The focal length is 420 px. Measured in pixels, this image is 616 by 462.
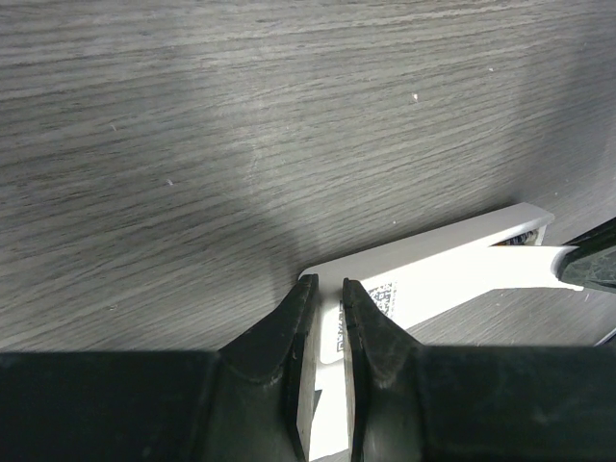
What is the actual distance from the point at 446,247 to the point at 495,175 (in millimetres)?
60

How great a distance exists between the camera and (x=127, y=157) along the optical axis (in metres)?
0.115

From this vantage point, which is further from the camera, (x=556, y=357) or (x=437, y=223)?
(x=437, y=223)

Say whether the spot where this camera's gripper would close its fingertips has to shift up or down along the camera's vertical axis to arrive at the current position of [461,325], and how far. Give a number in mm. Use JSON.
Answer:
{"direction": "down", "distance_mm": 40}

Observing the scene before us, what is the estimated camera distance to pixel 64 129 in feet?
0.346

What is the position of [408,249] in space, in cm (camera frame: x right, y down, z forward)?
(4.3, 0.8, 17.3)

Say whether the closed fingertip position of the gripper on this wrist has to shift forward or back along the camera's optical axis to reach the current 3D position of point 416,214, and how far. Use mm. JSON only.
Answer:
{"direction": "forward", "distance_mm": 37}

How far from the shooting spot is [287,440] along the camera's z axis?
0.071 meters

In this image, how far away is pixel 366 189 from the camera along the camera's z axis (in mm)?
165

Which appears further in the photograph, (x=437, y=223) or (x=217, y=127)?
(x=437, y=223)

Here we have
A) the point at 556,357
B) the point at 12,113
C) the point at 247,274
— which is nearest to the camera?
the point at 556,357

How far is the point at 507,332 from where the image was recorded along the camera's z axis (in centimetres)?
29.3

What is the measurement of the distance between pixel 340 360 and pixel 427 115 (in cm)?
10.5

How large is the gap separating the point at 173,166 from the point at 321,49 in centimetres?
5.9

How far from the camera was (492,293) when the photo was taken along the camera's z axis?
0.840 ft

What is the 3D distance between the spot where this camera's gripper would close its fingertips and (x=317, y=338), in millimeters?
21

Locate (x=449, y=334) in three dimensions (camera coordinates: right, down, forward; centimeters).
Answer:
(8.7, 6.3, 24.8)

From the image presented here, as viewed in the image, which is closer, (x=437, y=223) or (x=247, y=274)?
(x=247, y=274)

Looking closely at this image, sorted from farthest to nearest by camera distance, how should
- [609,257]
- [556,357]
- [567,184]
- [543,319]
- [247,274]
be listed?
[543,319]
[567,184]
[609,257]
[247,274]
[556,357]

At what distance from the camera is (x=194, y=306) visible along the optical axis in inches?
5.71

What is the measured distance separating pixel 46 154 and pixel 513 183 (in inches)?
8.21

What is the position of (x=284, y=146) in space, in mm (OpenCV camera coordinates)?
(-7, -28, 138)

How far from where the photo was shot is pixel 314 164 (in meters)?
0.147

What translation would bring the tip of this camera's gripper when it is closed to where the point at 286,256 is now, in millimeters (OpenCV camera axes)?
(-15, -9, 8)

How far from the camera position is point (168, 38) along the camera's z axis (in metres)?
0.109

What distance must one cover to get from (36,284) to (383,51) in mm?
129

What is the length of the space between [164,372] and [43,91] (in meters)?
0.093
